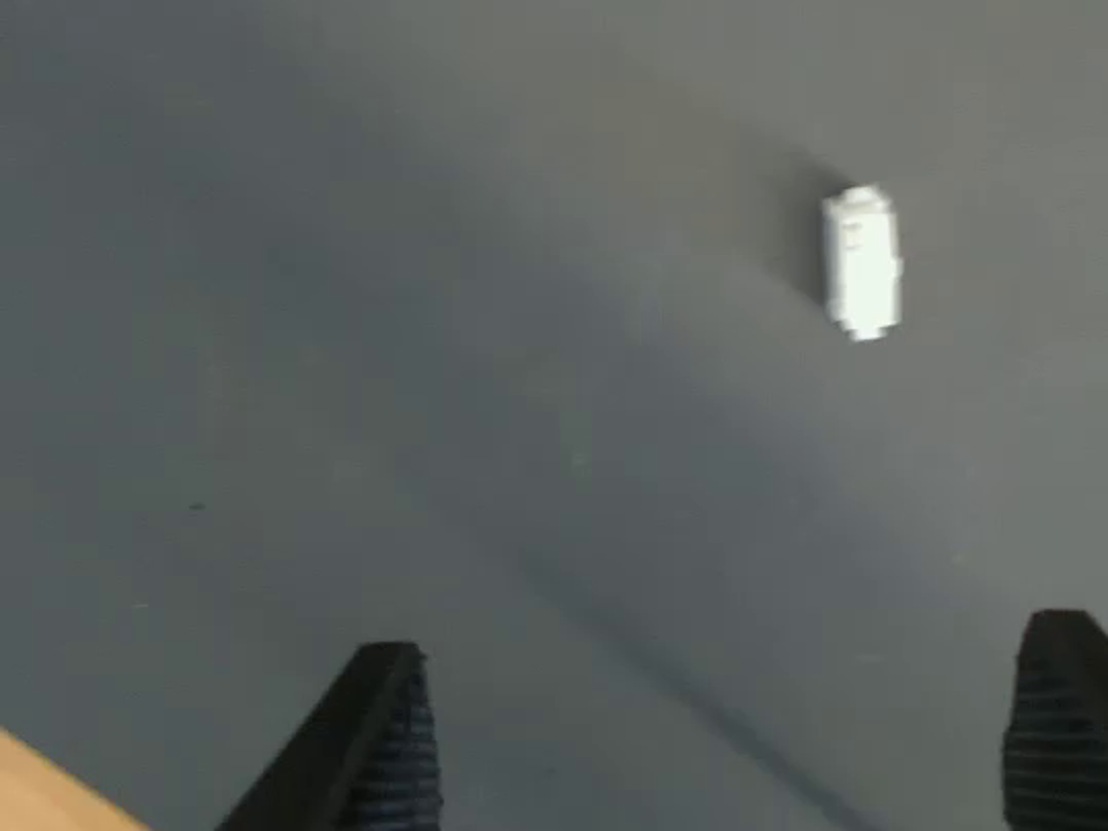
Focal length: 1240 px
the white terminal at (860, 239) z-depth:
25.8 cm.
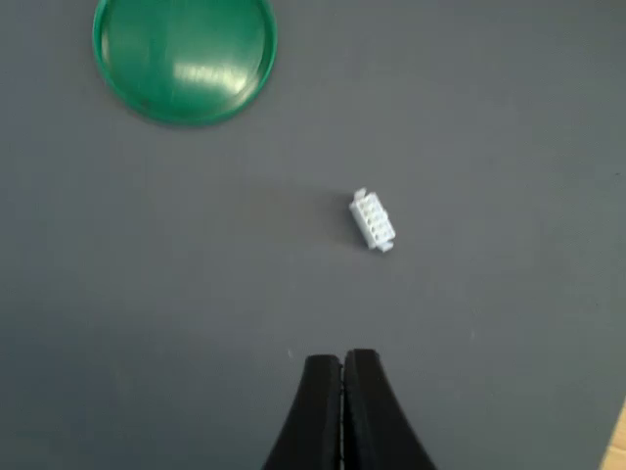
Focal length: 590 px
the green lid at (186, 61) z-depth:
29.4 cm.
